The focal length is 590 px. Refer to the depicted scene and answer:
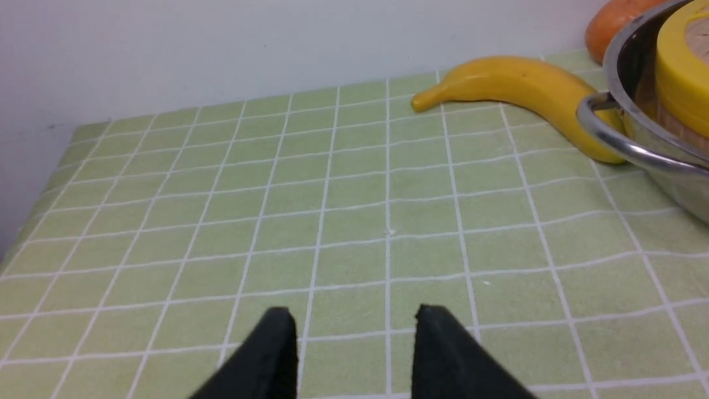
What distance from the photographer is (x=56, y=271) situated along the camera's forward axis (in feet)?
1.340

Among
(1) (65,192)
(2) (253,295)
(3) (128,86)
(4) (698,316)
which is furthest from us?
(3) (128,86)

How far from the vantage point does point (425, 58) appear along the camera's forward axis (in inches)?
21.73

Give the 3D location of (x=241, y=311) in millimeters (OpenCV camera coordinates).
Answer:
(-67, 67, 350)

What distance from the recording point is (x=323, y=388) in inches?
11.71

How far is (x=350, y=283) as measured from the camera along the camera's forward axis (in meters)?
0.355

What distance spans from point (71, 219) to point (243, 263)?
169 millimetres

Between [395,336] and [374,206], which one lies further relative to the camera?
[374,206]

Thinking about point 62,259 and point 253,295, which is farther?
point 62,259

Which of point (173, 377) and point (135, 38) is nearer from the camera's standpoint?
point (173, 377)

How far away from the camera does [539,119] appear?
1.518 feet

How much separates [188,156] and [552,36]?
341 millimetres

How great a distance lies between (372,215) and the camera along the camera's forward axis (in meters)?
0.403

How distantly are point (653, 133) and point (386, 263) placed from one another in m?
0.162

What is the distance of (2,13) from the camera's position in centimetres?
52.3

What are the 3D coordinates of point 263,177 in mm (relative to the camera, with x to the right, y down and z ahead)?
(-71, -17, 462)

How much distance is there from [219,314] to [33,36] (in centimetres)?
35.6

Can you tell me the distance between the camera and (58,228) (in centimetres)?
45.0

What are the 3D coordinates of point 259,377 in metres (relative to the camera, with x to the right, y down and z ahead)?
(-0.014, 0.026, 0.086)

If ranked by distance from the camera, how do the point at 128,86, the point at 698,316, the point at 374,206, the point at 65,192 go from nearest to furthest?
the point at 698,316 → the point at 374,206 → the point at 65,192 → the point at 128,86

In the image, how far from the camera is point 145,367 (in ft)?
1.071

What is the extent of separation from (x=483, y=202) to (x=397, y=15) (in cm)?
21.5

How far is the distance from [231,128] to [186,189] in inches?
3.59
